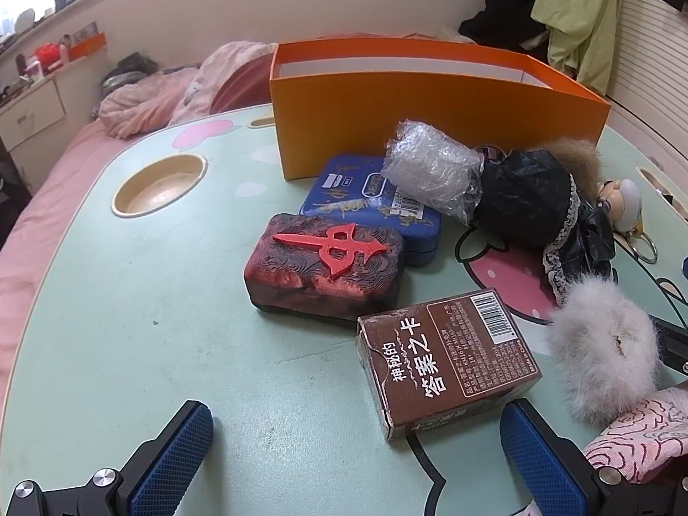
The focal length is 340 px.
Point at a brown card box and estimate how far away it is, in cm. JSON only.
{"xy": [445, 361], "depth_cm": 10.5}
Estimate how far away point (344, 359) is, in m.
0.129
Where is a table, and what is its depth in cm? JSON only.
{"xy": [147, 317], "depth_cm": 14.1}
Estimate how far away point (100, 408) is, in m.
0.113
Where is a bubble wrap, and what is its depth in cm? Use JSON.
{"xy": [429, 168], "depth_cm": 13.5}
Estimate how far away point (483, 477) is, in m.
0.100
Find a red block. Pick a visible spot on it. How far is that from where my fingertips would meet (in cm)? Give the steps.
Where the fingertips would meet: at (355, 395), depth ≈ 13.1 cm
Red block: at (324, 267), depth ≈ 12.2 cm
Ahead = object depth - fingertip depth = 12.2 - 13.1 = -0.9 cm
Right of the fingertips ≈ -1.1 cm
Down from the fingertips ≈ -4.9 cm
Total distance = sqrt(ahead^2 + right^2 + down^2) = sqrt((-0.9)^2 + (-1.1)^2 + (-4.9)^2) = 5.1 cm
